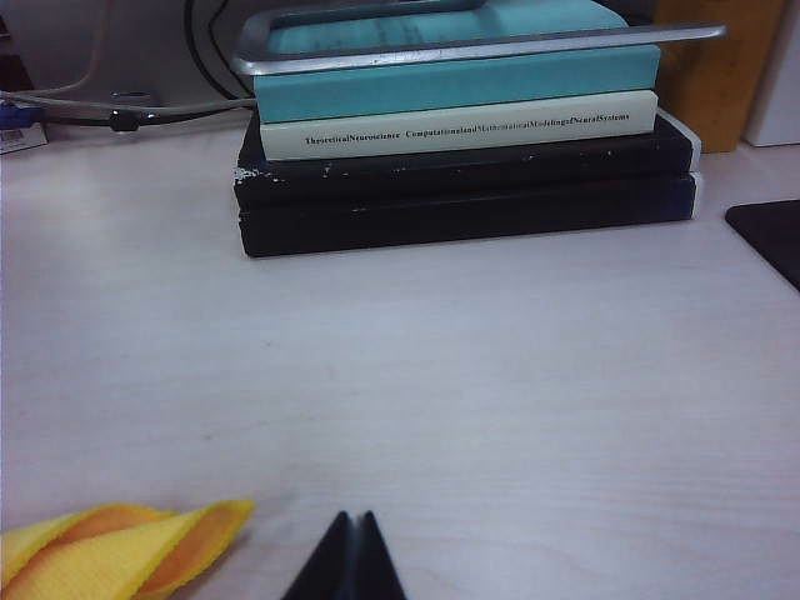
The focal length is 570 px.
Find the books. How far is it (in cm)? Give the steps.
Position in the image: (463, 143)
Edges: (237, 162), (697, 158)
Size in the image = √((697 - 237)² + (162 - 158)²) = 460 px
Physical size ≈ 29.1 cm
Depth = focal length × physical size / size in the image = 570 × 29.1 / 460 = 36.1 cm
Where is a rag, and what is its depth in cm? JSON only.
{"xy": [119, 550], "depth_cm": 19.1}
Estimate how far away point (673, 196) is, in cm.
36.5
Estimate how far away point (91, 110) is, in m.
0.531
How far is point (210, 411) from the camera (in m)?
0.261
